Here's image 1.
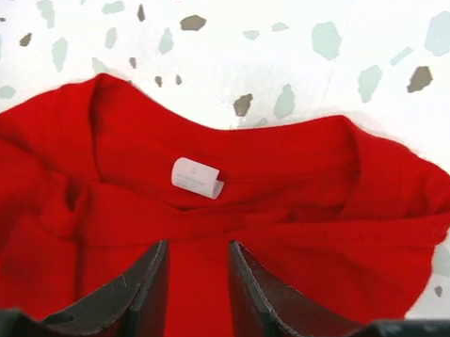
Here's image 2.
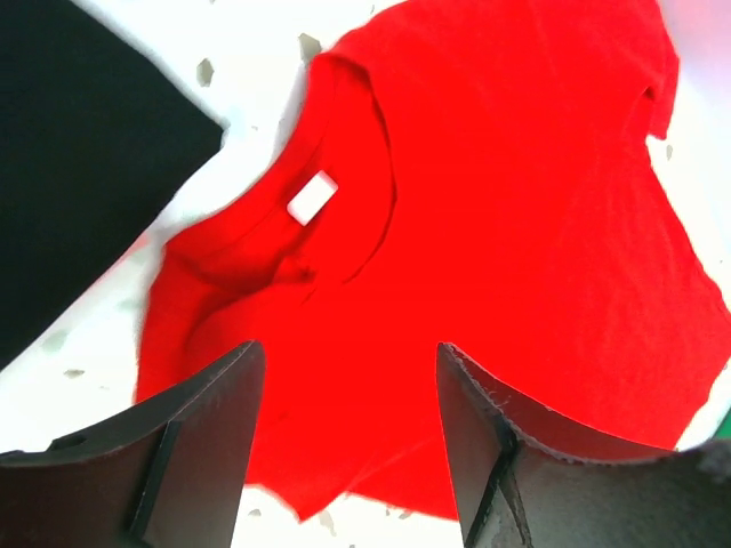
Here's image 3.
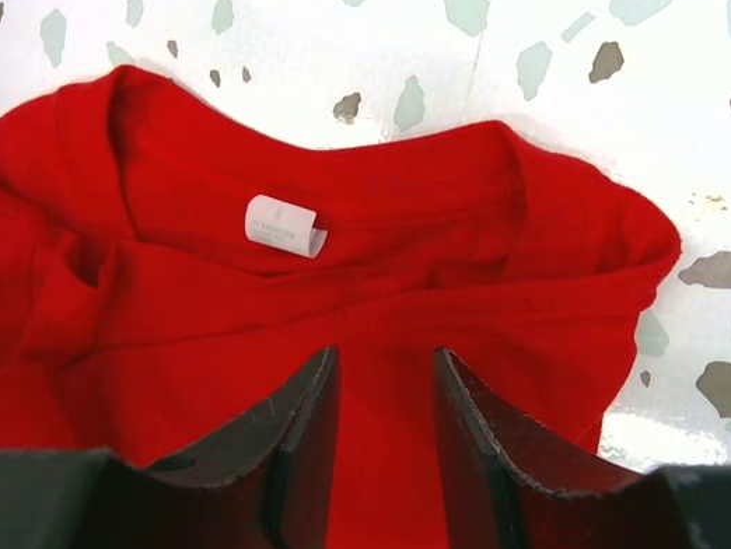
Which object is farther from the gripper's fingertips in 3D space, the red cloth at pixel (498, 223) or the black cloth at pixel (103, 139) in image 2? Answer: red cloth
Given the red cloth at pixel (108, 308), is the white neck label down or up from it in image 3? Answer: up
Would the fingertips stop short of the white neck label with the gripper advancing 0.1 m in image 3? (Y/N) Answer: N
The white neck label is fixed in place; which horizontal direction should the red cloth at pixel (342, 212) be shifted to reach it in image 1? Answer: left
